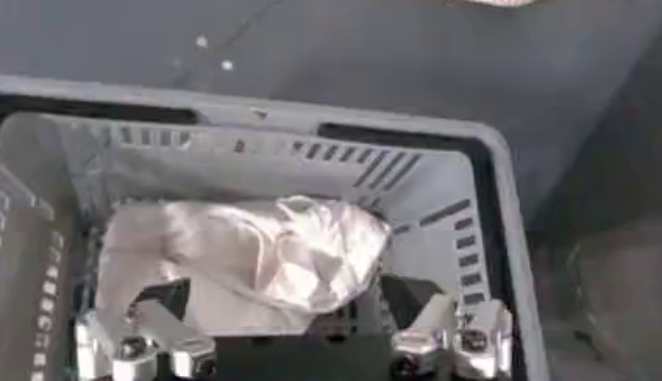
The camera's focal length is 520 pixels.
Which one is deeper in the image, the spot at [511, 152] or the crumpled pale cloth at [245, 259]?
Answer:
spot at [511, 152]
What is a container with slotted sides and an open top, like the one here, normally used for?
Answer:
It is normally used for holding, storing or carrying loose items.
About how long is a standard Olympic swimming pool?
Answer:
A standard Olympic swimming pool is 50 metres long.
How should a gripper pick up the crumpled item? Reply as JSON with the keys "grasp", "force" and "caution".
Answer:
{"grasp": "pinch a raised fold from above", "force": "gentle but firm", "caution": "lift slowly so it does not snag on the slotted sides"}
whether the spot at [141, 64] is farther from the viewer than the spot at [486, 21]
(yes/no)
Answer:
no
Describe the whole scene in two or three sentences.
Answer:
The camera looks down into a pale grey plastic basket with slotted sides and black strips along its rim. Inside lies a crumpled, pale, slightly shiny item that looks like fabric or soft packaging. Metal gripper fingers reach in from the bottom edge, and the surroundings are dark grey.
